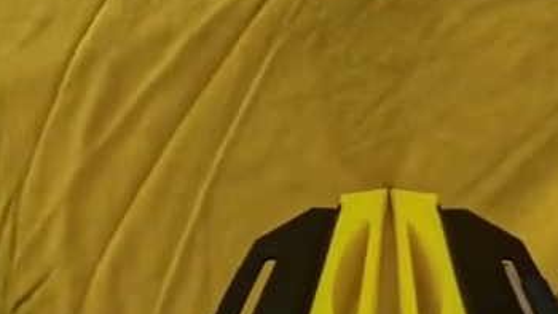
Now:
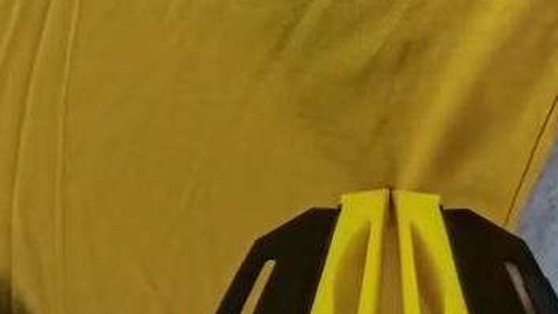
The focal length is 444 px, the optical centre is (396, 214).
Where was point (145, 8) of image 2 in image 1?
[348, 104]
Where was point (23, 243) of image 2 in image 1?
[105, 298]
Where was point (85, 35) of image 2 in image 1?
[264, 108]
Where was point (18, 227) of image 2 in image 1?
[104, 280]
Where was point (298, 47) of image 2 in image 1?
[496, 186]
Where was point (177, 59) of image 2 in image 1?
[371, 166]
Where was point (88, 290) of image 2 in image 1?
out of view
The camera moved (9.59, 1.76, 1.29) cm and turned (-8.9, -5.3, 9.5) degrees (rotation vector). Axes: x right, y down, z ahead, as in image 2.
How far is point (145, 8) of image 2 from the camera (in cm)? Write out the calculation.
In image 1: (348, 104)
Lens distortion: too large to triangulate
Depth ≈ 16.5 cm
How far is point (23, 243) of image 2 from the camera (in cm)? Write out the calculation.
In image 1: (105, 298)
Lens distortion: too large to triangulate
Depth ≈ 21.2 cm
